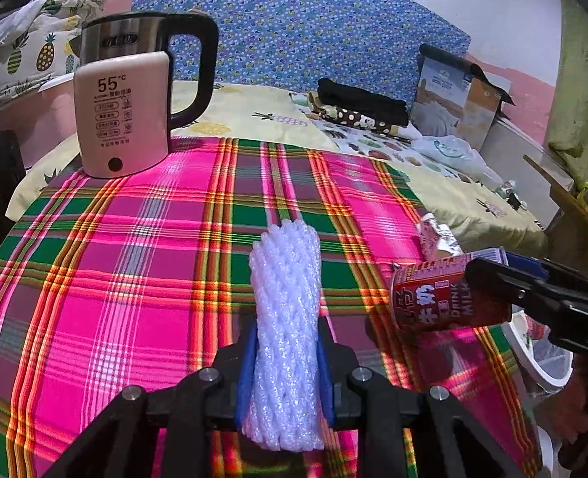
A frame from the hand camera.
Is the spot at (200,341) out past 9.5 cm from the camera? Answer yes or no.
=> Yes.
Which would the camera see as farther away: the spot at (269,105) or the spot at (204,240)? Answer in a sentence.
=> The farther one is the spot at (269,105).
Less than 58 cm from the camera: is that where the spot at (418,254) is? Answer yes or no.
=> Yes.
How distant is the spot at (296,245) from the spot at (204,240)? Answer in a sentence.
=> That's roughly 12.6 cm.
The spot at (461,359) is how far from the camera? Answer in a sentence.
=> It's roughly 18.1 cm from the lens.
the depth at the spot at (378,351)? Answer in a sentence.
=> It's about 17.6 cm away.
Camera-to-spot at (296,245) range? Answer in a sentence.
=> That's 12.6 cm.
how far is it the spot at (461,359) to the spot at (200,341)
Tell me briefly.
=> About 22.1 cm apart.
